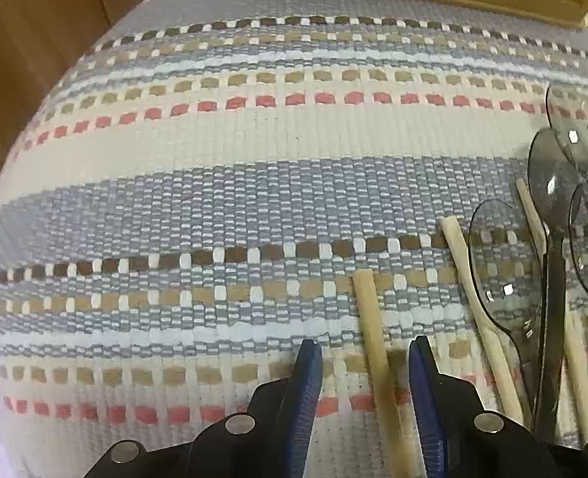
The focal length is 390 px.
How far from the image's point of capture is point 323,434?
12.1cm

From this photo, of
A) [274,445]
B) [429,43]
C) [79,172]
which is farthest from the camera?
[429,43]

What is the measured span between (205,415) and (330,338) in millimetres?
53

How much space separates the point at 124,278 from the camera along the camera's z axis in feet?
0.461

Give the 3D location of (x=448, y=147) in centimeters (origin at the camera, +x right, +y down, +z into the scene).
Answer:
(6.6, -4.1, 15.6)

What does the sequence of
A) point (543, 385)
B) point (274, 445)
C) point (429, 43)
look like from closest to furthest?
point (274, 445) < point (543, 385) < point (429, 43)

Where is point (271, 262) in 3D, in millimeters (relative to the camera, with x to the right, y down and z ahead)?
(-8, 9, 141)

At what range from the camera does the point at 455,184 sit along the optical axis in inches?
5.91

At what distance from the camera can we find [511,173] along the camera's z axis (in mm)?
152

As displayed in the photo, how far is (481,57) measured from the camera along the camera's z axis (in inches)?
6.93

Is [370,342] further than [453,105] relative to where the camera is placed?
No

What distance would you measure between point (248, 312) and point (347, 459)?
6.3 cm

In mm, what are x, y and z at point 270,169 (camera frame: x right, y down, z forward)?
(-10, -27, 153)

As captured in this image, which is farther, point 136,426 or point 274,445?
point 136,426

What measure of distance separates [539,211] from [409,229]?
58mm

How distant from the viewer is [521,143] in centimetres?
15.8

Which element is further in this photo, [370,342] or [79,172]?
[79,172]

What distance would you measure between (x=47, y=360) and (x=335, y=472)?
0.399 feet

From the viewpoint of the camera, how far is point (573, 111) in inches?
6.49

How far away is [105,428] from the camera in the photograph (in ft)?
0.402

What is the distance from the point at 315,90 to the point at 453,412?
14.3 centimetres

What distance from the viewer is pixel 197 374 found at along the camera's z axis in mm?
129

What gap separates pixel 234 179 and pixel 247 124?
2.7 centimetres
